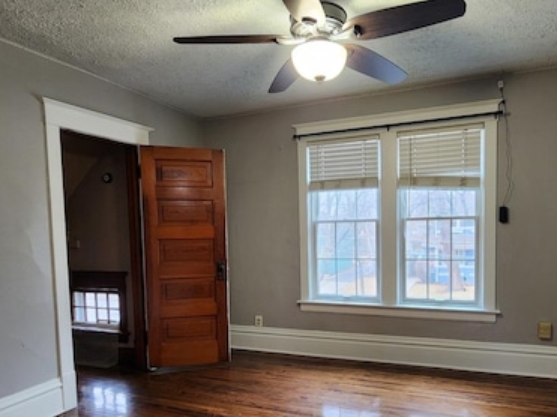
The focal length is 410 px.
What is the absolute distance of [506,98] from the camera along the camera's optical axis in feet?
10.7

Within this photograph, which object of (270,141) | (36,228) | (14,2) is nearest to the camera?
(14,2)

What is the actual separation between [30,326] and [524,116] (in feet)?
12.9

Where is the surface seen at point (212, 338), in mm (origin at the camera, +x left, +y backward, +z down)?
(601, -3831, 1237)

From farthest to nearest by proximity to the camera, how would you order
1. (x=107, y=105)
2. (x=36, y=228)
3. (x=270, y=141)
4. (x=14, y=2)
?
(x=270, y=141) > (x=107, y=105) > (x=36, y=228) > (x=14, y=2)

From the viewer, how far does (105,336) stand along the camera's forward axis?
450 cm

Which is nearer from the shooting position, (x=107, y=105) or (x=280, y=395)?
(x=280, y=395)

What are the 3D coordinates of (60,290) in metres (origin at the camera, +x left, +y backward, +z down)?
(1.52, -3.07, 0.60)

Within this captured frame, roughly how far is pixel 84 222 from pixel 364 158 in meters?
2.95

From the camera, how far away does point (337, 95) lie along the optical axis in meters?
3.87

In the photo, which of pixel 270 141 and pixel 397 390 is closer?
pixel 397 390

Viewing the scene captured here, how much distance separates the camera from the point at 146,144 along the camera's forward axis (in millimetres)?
3896

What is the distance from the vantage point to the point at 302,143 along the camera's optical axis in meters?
4.09

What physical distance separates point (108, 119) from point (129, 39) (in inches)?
33.6

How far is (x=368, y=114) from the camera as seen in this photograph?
3.78 m

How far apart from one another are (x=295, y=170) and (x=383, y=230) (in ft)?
3.51

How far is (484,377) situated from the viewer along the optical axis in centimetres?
305

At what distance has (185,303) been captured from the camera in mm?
3812

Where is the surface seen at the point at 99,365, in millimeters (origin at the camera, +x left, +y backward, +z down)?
(1695, -4030, 1536)

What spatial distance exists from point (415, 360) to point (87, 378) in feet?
9.49

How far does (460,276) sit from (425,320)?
0.49 metres

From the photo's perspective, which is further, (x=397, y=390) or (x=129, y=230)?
(x=129, y=230)

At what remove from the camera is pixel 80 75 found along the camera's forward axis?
341cm
